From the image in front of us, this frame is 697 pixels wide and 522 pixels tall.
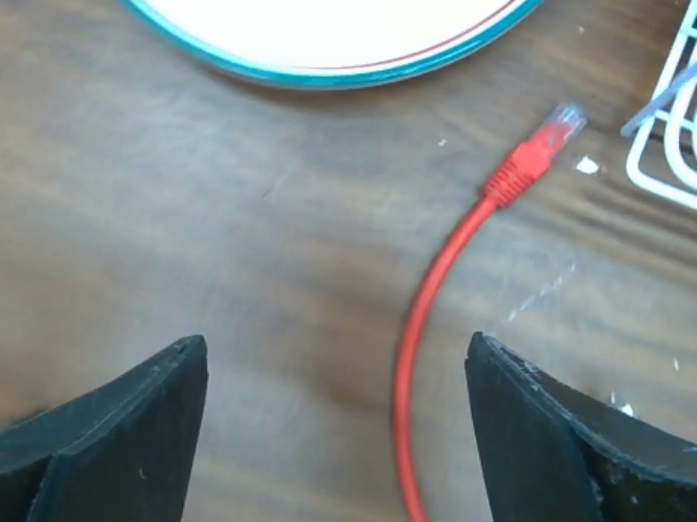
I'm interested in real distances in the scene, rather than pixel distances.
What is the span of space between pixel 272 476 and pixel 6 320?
120 mm

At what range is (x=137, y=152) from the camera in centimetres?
22.4

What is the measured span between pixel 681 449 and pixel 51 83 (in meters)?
0.234

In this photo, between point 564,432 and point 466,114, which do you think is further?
point 466,114

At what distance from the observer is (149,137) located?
22.4cm

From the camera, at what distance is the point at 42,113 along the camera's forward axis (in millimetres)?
225

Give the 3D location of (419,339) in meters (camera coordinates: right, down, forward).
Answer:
(0.026, 0.029, 0.220)

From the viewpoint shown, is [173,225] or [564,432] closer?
[564,432]

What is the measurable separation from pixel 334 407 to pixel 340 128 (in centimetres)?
10.4

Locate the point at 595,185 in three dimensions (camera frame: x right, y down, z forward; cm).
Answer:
(9.0, -2.8, 21.8)

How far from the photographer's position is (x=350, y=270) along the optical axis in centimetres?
22.1

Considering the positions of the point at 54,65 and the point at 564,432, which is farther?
the point at 54,65

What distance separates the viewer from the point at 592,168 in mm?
218

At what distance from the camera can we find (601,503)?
0.071 m

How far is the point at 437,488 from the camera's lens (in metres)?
0.220

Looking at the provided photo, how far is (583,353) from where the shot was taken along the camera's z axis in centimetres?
21.8

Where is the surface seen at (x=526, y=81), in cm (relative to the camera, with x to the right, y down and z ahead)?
(6.5, -6.6, 21.8)

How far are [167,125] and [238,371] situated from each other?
0.318 feet

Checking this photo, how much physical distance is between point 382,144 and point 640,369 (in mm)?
126

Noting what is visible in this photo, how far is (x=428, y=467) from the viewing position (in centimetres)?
22.0

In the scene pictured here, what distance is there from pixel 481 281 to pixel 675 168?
7.7cm
